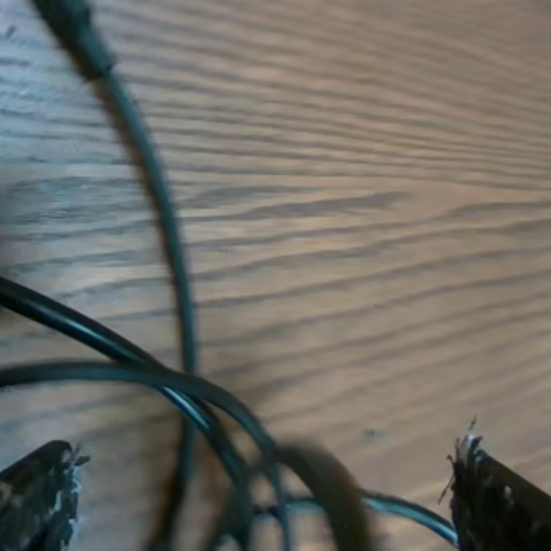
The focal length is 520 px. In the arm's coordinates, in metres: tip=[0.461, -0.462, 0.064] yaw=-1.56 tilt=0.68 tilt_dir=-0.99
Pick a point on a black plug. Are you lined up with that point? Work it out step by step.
Black plug: at (76, 39)
Going straight down, the gripper lands at: (148, 391)
Error right in the image ≈ -0.017 m
Error up in the image ≈ 0.089 m
Image right, in the arm's axes = (cos(yaw), sin(yaw)) = (cos(-1.56), sin(-1.56)) = (0.011, -1.000)
Image up, in the arm's axes = (-sin(yaw), cos(yaw)) = (1.000, 0.011)
Move = error right × image right + error up × image up = -0.017 × (0.011, -1.000) + 0.089 × (1.000, 0.011) = (0.089, 0.018) m
New position = tip + move = (0.461, -0.462) + (0.089, 0.018) = (0.550, -0.444) m
Distance to move = √(0.089² + 0.018²) = 0.091 m
Lined up (within 0.02 m)? 0.091 ≥ 0.02, so no
